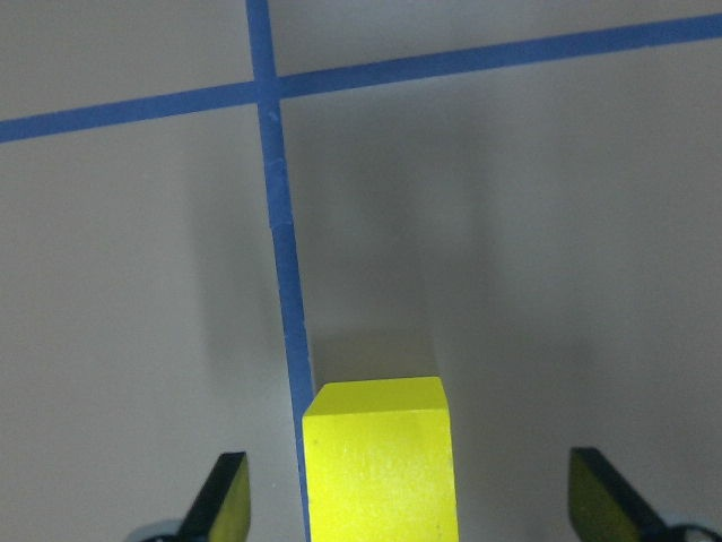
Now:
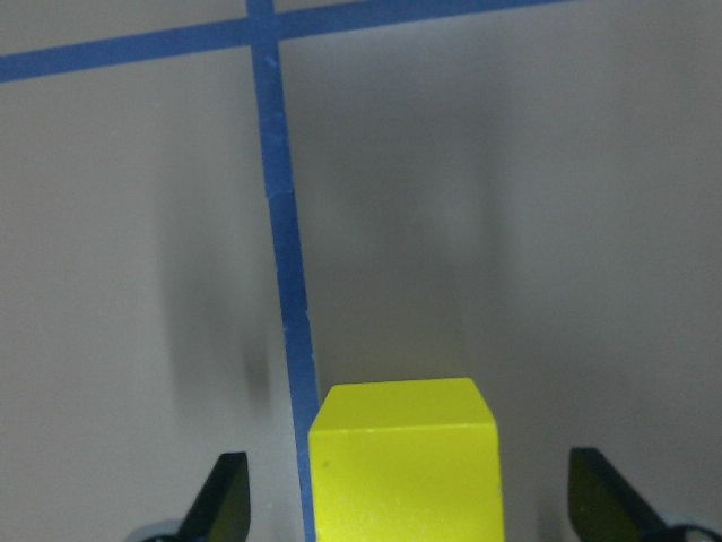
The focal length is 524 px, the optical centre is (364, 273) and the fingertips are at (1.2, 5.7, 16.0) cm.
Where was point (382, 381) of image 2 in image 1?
[367, 380]
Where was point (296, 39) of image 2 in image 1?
[295, 97]
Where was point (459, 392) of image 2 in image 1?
[428, 387]
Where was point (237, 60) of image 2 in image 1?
[245, 115]
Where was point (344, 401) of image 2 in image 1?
[333, 395]
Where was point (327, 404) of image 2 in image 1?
[318, 398]
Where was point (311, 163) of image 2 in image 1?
[307, 199]
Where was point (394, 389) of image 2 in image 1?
[376, 386]
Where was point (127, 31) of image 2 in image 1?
[154, 92]
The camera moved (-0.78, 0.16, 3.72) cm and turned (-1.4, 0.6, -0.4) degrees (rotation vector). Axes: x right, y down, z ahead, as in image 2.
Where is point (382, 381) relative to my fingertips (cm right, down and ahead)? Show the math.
In image 1: (367, 380)
Lens distortion: small
Without the rotation = (367, 380) rotated by (1.4, -0.6, 0.4) degrees = (361, 367)
Parallax in x = 361 − 382 = -21 px
Pixels from centre = 361 − 364 = -3 px
Depth = (focal length × move right − pixels from centre × move ahead) / parallax = (524 × (-0.78) − (-3) × 3.72) / (-21) = (-408.72 − (-11.16)) / (-21) = -397.56 / (-21) = 18.9 cm
Right of the camera = (x − centre x) × depth / focal length = (382 − 364) × 18.9 / 524 = 0.6 cm
Down from the camera = (y − centre y) × depth / focal length = (381 − 273) × 18.9 / 524 = 3.9 cm
From the fingertips = (right, down, depth) − fingertips = (0.6, 3.9, 18.9) − (1.2, 5.7, 16.0) = (-0.6, -1.8, 2.9) cm
Between the fingers? no
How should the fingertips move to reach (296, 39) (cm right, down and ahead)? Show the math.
In image 1: (295, 97)
Lens distortion: small
Without the rotation = (295, 97) rotated by (1.4, -0.6, 0.4) degrees = (290, 82)
Parallax in y = 82 − 39 = 43 px
Pixels from centre = 82 − 273 = -191 px
Depth = (focal length × move down − pixels from centre × move ahead) / parallax = (524 × 0.16 − (-191) × 3.72) / 43 = (83.84 − (-710.52)) / 43 = 794.36 / 43 = 18.5 cm
Right of the camera = (x − centre x) × depth / focal length = (296 − 364) × 18.5 / 524 = -2.4 cm
Down from the camera = (y − centre y) × depth / focal length = (39 − 273) × 18.5 / 524 = -8.3 cm
From the fingertips = (right, down, depth) − fingertips = (-2.4, -8.3, 18.5) − (1.2, 5.7, 16.0) = (-3.6, -14.0, 2.5) cm
Between the fingers? no
